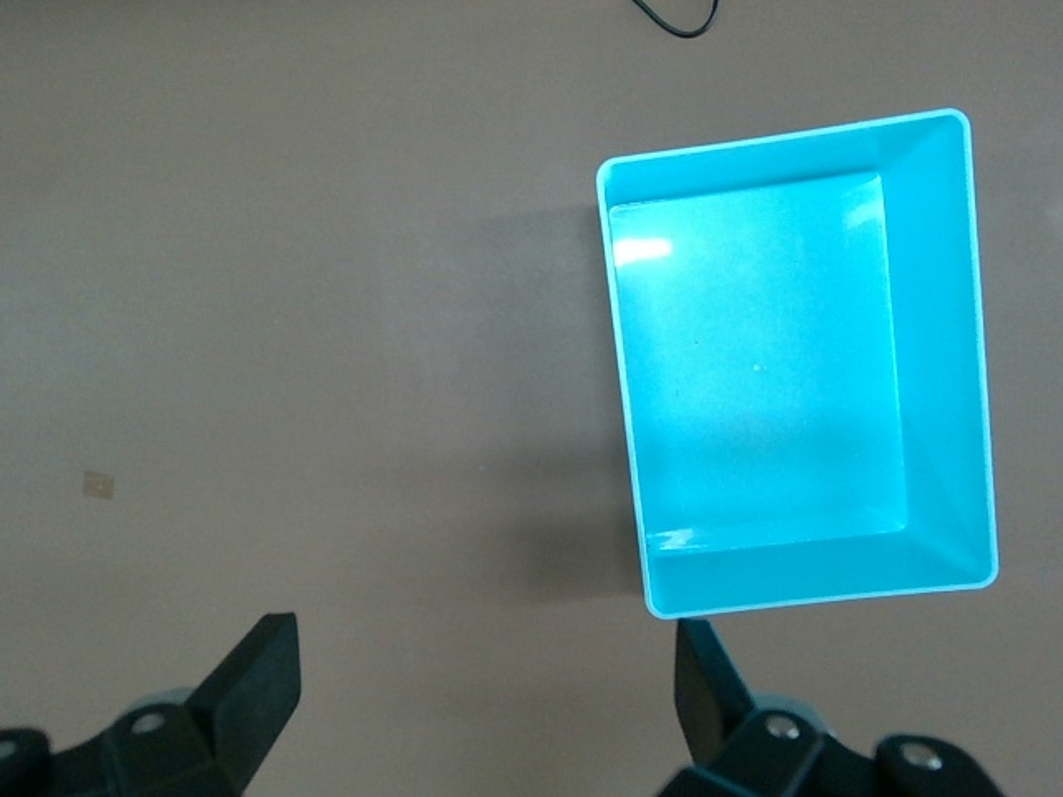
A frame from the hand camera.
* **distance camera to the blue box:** 444 mm
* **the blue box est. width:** 254 mm
